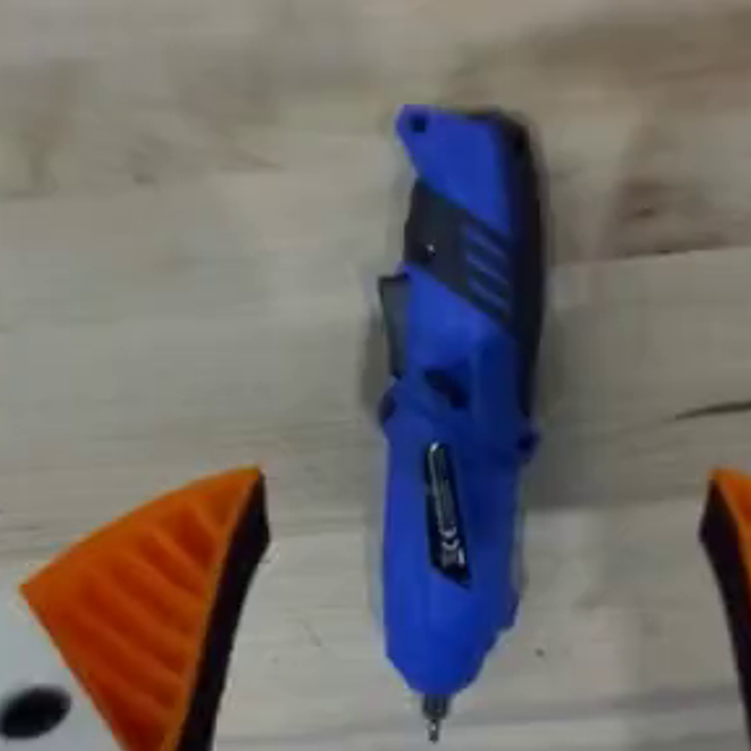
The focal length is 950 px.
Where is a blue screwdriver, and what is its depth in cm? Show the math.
Position in the image: (460, 295)
Opposite edges: (461, 113), (461, 689)
Apparent span = 689 − 113 = 576 px
Physical span ≈ 19.5 cm
Distance = focal length × physical span / apparent span = 950 × 19.5 / 576 = 32.2 cm
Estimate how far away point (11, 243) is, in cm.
35.5
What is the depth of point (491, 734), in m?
0.386
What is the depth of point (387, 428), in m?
0.329
